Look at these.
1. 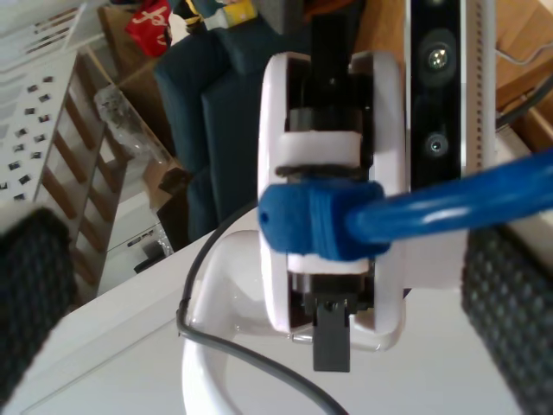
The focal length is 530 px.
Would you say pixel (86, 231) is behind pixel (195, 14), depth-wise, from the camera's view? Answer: yes
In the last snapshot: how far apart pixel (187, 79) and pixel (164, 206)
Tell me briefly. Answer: ~161 cm
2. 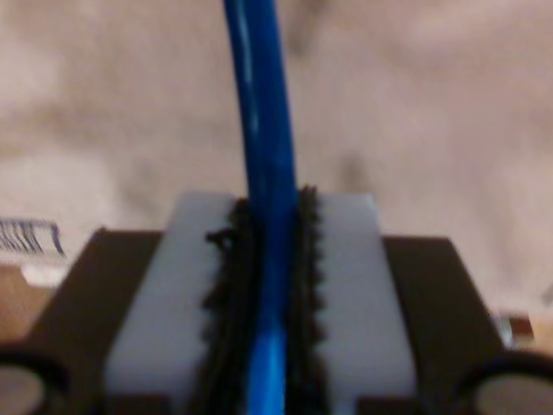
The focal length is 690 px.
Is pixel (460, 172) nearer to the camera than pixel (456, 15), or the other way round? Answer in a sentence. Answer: Pixel (456, 15) is nearer.
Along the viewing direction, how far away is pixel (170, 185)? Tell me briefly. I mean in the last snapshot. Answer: Around 34 cm.
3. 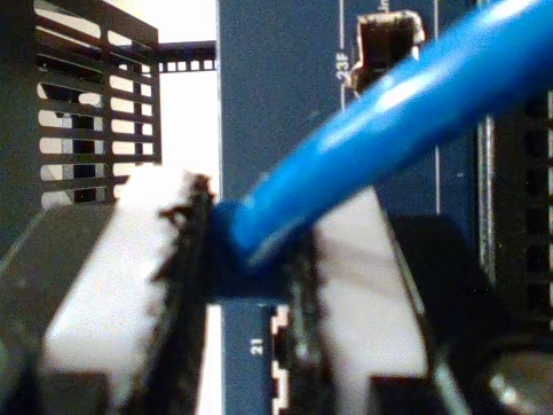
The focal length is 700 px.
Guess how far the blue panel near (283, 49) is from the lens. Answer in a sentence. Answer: It's 12 cm away.
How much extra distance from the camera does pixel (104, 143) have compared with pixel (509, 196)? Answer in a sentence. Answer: Pixel (104, 143) is 33 cm farther back.
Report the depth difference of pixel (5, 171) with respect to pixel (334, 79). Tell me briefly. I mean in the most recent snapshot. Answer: Roughly 21 cm.
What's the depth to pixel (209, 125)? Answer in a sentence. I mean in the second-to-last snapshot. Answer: It's 31 cm away.
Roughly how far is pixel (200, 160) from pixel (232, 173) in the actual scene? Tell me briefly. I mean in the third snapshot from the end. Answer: 17 cm or so.
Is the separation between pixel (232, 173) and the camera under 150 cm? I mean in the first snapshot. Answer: no
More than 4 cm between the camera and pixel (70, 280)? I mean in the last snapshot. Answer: yes
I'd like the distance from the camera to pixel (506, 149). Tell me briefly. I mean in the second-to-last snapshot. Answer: Somewhere near 34 cm.
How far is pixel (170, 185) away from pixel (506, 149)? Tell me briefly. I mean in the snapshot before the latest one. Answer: Best guess: 17 cm.
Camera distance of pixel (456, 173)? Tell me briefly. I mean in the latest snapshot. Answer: Roughly 11 cm from the viewpoint.
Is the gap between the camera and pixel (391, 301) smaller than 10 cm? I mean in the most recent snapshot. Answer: yes
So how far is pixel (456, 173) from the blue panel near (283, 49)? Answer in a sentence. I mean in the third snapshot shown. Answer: I'd say 4 cm.
